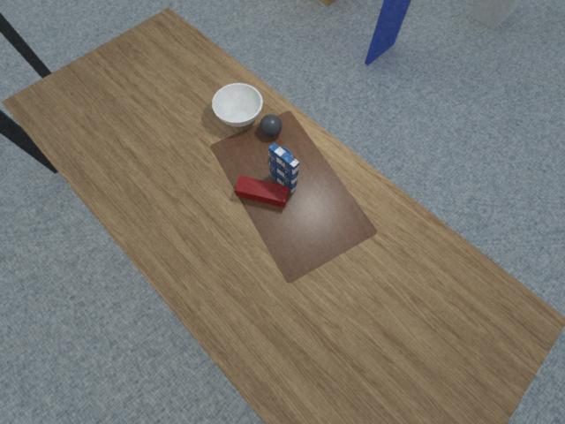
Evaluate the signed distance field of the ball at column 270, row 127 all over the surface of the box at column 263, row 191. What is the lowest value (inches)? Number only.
6.2
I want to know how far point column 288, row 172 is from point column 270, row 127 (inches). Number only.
7.4
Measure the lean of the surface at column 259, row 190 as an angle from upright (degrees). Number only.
89
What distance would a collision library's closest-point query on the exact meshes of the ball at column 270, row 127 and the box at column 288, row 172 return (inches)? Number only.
4.2
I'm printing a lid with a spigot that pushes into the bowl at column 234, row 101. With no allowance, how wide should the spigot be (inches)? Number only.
5.6
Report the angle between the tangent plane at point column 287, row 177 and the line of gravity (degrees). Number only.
0
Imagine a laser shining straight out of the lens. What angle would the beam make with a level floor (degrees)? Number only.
67
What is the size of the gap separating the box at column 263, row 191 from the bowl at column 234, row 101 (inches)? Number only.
6.3
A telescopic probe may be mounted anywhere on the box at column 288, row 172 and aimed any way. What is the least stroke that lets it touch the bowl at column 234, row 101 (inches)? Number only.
6.0
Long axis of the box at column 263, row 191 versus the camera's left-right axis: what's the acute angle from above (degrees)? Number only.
15
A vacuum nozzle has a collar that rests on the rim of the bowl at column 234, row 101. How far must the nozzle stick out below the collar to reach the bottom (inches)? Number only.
2.8
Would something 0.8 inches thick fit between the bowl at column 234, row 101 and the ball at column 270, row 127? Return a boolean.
False
